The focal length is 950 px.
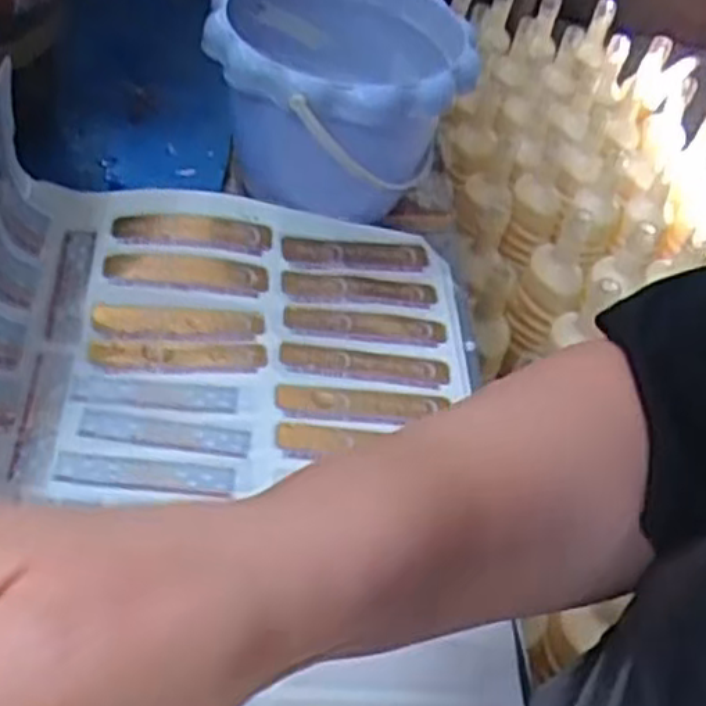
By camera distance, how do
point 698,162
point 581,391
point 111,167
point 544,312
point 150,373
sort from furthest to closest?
point 698,162 → point 544,312 → point 111,167 → point 150,373 → point 581,391

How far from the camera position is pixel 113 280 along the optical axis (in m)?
0.517

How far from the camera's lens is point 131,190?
1.839ft

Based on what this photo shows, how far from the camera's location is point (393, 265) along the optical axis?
57.4 cm

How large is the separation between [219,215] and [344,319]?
3.80 inches

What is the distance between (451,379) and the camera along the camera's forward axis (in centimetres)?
51.7

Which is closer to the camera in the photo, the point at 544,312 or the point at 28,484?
the point at 28,484

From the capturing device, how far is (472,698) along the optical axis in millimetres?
385

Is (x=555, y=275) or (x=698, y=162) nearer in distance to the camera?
(x=555, y=275)

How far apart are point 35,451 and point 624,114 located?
1.309m

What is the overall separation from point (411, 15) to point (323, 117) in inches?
5.07

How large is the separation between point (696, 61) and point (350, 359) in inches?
85.90

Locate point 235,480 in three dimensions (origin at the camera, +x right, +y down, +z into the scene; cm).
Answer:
(-5.6, 6.1, 44.6)

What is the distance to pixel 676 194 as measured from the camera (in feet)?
4.449

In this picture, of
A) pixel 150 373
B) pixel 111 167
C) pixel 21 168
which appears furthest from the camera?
pixel 111 167

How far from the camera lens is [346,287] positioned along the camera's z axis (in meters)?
0.553

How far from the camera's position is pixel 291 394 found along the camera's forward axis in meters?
0.486

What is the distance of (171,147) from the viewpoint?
0.626m

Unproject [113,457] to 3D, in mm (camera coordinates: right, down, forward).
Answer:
(-114, 49, 442)

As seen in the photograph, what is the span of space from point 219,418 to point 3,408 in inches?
4.11

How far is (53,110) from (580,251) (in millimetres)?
834

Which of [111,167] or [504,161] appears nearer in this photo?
[111,167]

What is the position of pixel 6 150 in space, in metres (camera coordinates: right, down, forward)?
(-0.190, -0.110, 0.514)
